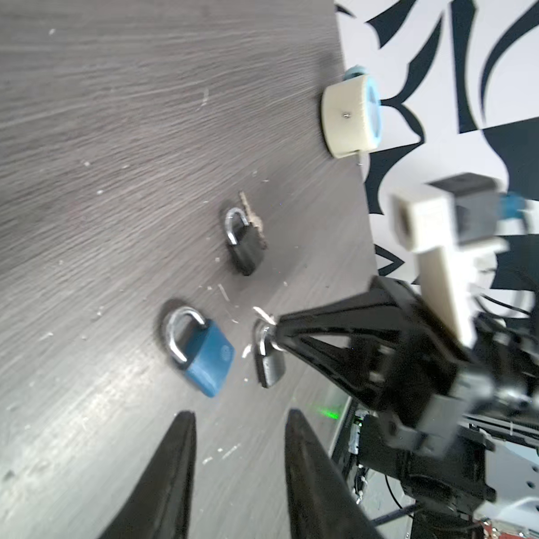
The blue padlock at (206,356) has a width of 0.035 meters.
The z-distance from the camera to the blue padlock at (206,356) is 0.202 meters.
Along its longest axis, the blue padlock at (206,356) measures 0.061 meters.
Physically, the dark padlock at (242,237) is about 0.051 meters in length.
